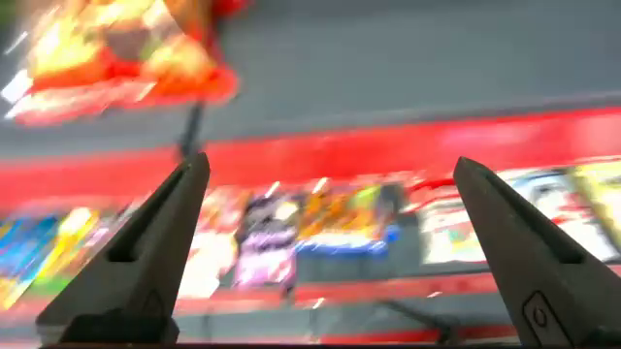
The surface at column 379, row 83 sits 22 centimetres from the camera.
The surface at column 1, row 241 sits 61 centimetres from the camera.
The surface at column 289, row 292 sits 54 centimetres from the camera.
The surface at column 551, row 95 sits 20 centimetres from the camera.
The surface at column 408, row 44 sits 24 centimetres from the camera.
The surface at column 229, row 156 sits 22 centimetres from the camera.
